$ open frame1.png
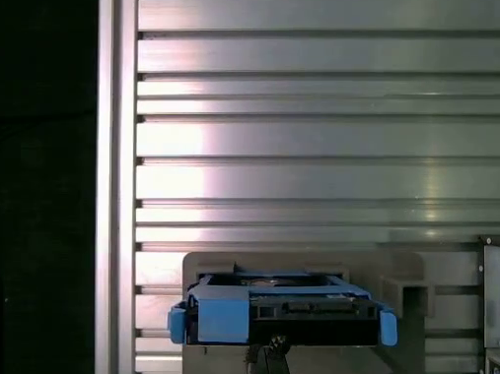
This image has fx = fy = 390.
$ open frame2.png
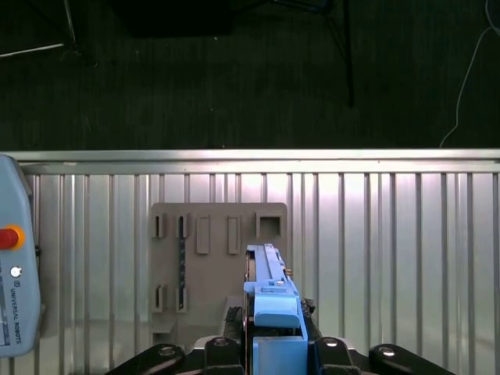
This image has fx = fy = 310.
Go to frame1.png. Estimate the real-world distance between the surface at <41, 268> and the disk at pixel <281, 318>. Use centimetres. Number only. 116.1
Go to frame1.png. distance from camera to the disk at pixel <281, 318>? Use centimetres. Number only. 20.0
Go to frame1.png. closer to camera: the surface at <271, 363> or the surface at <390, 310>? surface at <271, 363>
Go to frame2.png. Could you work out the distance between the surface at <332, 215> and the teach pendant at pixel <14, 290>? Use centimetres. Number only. 47.9
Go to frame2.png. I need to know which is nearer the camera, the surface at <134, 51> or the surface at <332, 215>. surface at <332, 215>
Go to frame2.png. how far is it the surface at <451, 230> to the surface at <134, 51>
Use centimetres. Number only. 132.7
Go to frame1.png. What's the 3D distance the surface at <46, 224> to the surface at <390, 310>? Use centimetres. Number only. 118.2
